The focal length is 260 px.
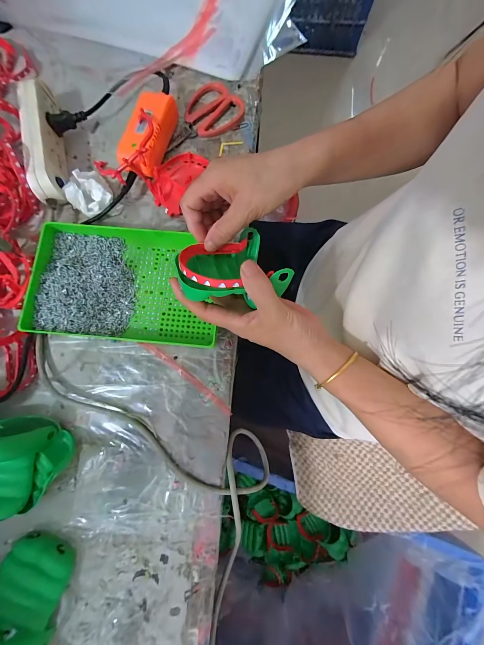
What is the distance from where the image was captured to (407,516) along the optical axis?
517mm

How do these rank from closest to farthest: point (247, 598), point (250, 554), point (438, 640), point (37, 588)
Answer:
1. point (37, 588)
2. point (438, 640)
3. point (247, 598)
4. point (250, 554)

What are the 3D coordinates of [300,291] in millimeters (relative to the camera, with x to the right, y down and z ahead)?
(93, -51, 419)

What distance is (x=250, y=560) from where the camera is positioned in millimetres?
791

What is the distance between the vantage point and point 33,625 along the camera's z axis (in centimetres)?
27.1

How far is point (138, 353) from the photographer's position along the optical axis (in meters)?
0.351

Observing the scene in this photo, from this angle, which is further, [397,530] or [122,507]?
[397,530]

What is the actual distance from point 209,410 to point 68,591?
0.813ft

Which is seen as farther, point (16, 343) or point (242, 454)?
point (242, 454)

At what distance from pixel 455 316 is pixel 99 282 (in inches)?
14.79

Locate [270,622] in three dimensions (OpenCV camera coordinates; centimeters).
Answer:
(7.3, 77.1, 68.2)

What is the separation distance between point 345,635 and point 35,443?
892 mm

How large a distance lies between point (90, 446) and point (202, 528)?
168 mm

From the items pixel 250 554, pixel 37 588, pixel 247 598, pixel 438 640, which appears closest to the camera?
pixel 37 588

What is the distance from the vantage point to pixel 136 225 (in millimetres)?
384

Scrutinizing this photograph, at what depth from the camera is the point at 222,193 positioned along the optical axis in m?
0.239

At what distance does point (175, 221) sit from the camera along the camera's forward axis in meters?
0.382

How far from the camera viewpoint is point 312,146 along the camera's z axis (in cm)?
23.0

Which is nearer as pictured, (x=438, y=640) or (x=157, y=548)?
(x=157, y=548)

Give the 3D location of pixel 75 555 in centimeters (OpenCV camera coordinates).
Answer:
(-19.4, 27.0, 30.8)

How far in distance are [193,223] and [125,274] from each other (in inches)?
5.77

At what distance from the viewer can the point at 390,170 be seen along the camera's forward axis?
30.2 centimetres

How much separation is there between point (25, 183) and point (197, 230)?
0.275 metres
